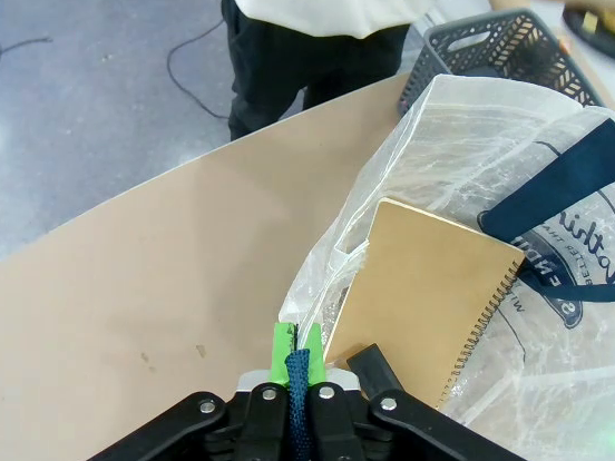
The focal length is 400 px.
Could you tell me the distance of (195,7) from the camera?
5.128ft

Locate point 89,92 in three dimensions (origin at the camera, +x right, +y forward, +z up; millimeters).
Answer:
(-861, 1378, 549)

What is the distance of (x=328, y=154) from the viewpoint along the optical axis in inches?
18.33

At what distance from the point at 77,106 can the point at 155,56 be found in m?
0.375

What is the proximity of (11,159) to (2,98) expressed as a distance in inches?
13.19

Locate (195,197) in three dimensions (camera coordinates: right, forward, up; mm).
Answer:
(-122, 428, 36)

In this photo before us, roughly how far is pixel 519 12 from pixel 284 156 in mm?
335

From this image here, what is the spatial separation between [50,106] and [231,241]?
55.69 inches

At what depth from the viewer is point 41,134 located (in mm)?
1304

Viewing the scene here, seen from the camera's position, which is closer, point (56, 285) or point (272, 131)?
point (56, 285)

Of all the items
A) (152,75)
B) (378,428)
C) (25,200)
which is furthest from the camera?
(152,75)

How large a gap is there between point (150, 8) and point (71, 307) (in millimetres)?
1645

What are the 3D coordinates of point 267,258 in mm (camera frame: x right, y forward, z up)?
(-42, 423, -30)

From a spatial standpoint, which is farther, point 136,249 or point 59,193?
point 59,193

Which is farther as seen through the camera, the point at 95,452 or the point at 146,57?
the point at 146,57

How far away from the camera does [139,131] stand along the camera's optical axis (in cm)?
136.4

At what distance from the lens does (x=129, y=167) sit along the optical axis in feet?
4.338

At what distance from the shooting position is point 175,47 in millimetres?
1487

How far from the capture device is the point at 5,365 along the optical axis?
0.343 metres

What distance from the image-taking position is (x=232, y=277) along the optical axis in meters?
0.412

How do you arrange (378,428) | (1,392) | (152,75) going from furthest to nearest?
(152,75), (1,392), (378,428)

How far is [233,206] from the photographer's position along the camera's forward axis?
43.2 centimetres

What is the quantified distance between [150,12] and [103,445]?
5.743 feet
